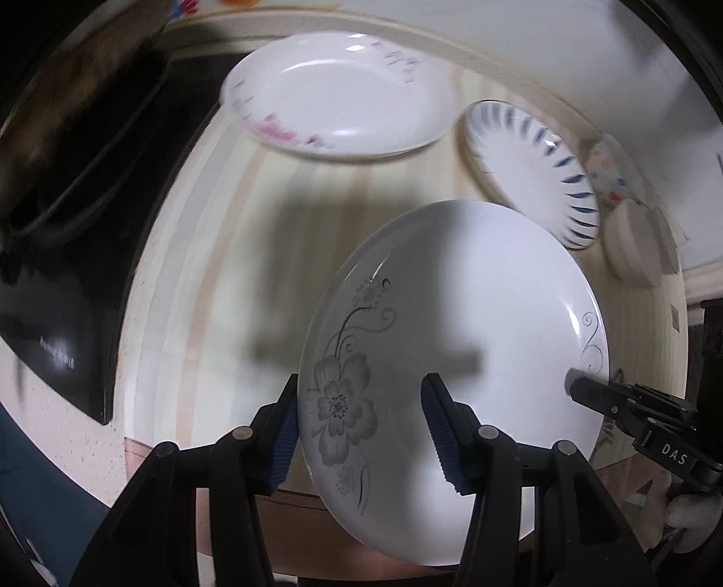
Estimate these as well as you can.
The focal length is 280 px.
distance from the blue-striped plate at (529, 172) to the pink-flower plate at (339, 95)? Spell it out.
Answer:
Nine inches.
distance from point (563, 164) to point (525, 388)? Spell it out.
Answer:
Thirteen inches.
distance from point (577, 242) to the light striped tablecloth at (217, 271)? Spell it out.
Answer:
Fifteen inches.
